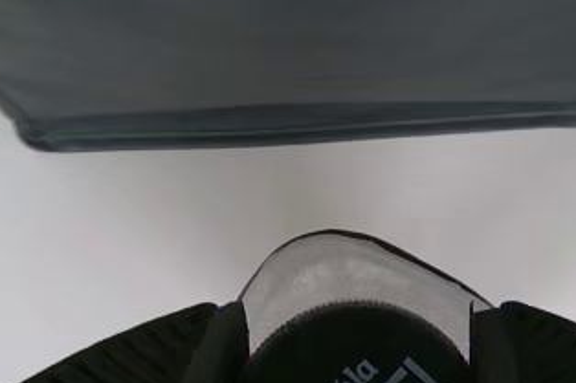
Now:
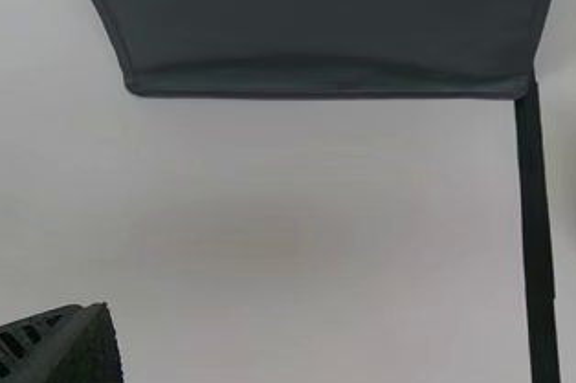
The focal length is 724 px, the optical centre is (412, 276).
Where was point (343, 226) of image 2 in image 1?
hidden
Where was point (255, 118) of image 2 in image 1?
[232, 178]
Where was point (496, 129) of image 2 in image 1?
out of view
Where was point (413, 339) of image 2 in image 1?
out of view
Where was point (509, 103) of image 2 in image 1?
out of view
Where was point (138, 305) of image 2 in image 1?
out of view
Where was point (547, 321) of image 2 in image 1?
out of view
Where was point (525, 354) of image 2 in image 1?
out of view
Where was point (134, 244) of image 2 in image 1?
out of view
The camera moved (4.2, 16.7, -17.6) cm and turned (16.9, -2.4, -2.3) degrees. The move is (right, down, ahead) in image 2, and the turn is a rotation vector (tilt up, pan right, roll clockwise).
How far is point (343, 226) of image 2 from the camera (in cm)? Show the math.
Same point in image 1: hidden, so can't triangulate
Depth: about 48.7 cm
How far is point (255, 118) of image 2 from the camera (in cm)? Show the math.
Same point in image 1: (232, 178)
Lens distortion: small
With the camera's turn undone = (232, 178) rotated by (-16.9, 2.4, 2.3) degrees = (263, 386)
Parallax in y = 386 - 118 = 268 px
Pixels from centre = 386 - 276 = 110 px
Depth = (focal length * move down - pixels from centre * move ahead) / parallax = (724 * 16.7 - 110 * (-17.6)) / 268 = (12090.8 - (-1936)) / 268 = 14026.8 / 268 = 52.3 cm
